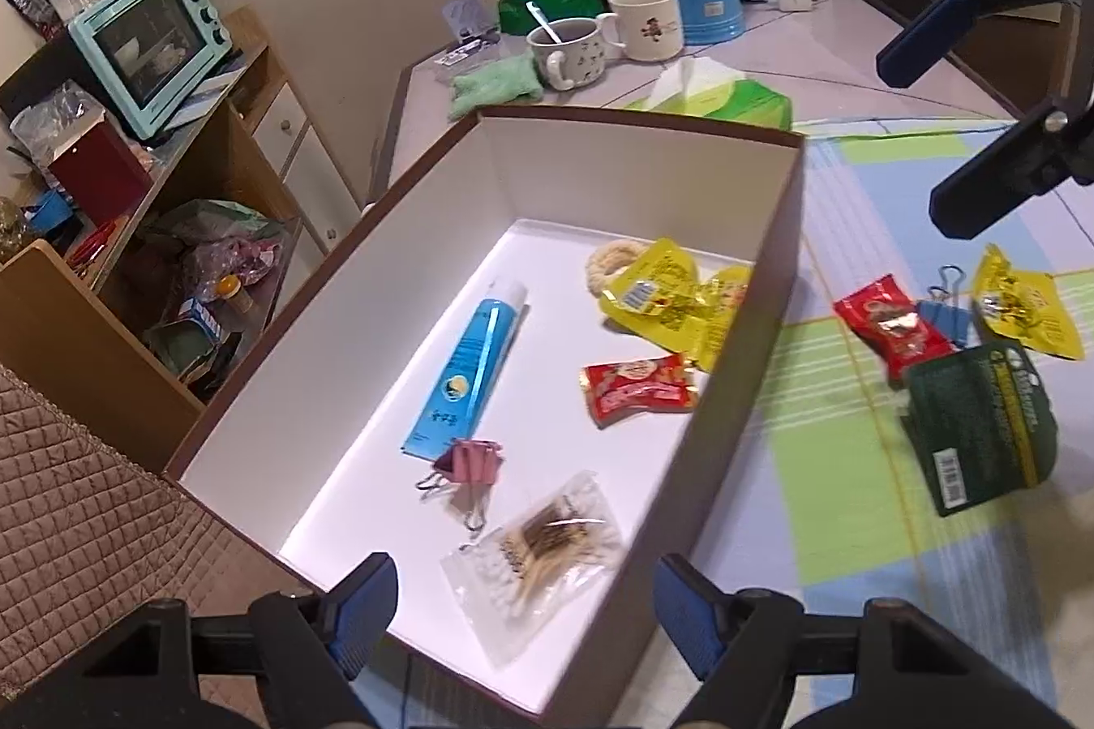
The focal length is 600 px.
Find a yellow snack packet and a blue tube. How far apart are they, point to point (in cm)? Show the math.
Yellow snack packet: pixel (1021, 306), depth ≈ 31.2 cm
Blue tube: pixel (457, 397), depth ≈ 39.7 cm
Gap in the image plane ≈ 39.8 cm
Depth gap = 39.7 - 31.2 = 8.5 cm
Total distance = sqrt(gap in the image plane^2 + depth gap^2) = sqrt(39.8^2 + 8.5^2) = 40.7 cm
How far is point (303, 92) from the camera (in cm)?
126.7
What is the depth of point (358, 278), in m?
0.374
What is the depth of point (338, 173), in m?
1.446
